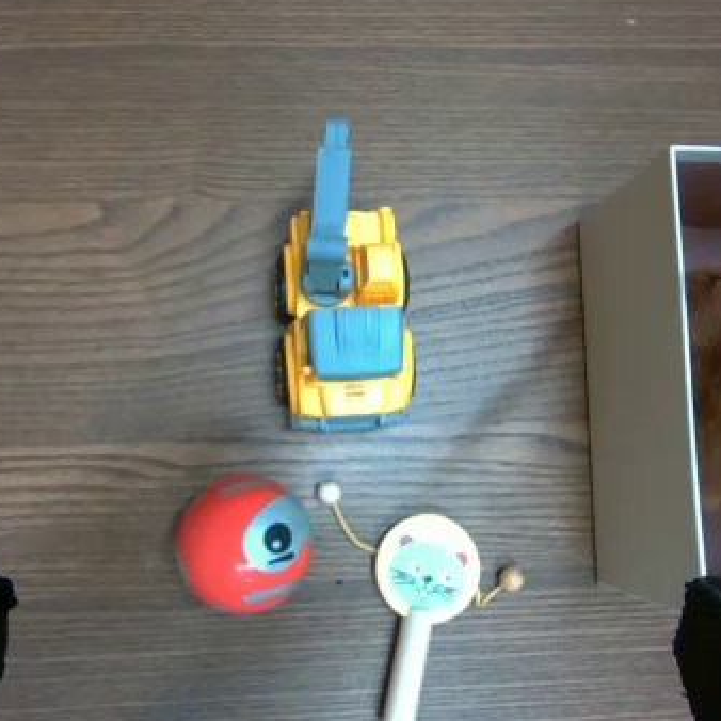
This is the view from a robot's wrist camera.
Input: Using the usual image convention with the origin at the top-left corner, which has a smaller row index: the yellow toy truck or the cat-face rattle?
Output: the yellow toy truck
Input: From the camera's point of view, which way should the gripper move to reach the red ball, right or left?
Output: left
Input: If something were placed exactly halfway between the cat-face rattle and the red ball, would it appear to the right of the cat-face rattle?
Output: no
